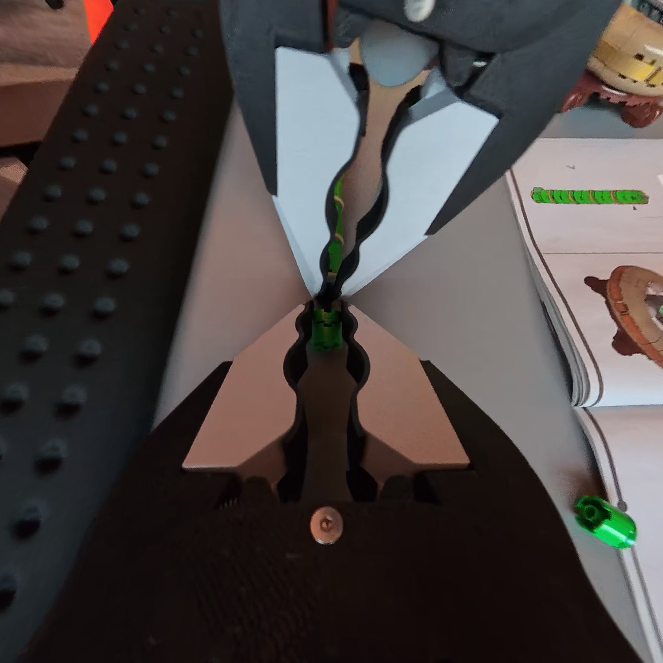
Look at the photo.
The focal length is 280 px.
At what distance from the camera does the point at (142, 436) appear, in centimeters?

13.0 centimetres

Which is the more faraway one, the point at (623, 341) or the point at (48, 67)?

the point at (48, 67)

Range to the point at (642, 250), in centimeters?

17.8 centimetres

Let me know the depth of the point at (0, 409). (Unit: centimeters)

11.7 centimetres

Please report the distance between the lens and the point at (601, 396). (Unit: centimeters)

13.9 centimetres

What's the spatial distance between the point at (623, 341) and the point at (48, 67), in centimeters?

208.6 centimetres

